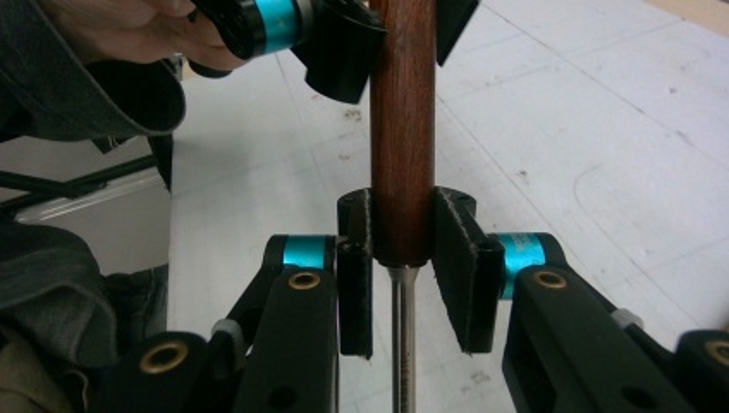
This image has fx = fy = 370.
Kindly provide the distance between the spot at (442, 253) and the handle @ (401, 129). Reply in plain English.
A straight line from the spot at (442, 253) to the handle @ (401, 129) would be 0.032 metres long.
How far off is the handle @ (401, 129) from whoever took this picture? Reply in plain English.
The handle @ (401, 129) lies at roughly 0.087 metres from the camera.
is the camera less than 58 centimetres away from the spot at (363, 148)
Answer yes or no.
Yes.
